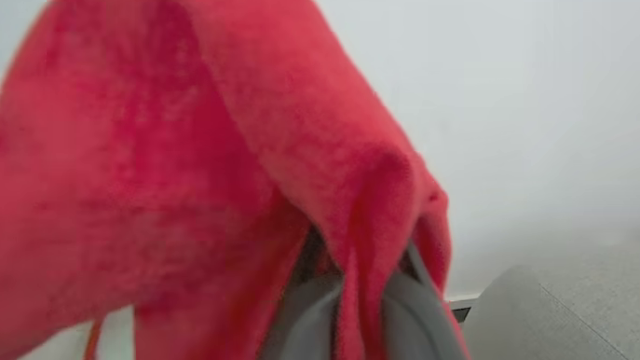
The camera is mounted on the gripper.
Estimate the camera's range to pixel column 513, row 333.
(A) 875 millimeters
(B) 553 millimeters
(B)

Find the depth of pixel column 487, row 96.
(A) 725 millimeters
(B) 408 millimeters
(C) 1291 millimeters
(A)

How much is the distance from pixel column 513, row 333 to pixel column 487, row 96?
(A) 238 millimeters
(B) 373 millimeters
(B)

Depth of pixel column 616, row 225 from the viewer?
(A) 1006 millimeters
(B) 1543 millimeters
(A)

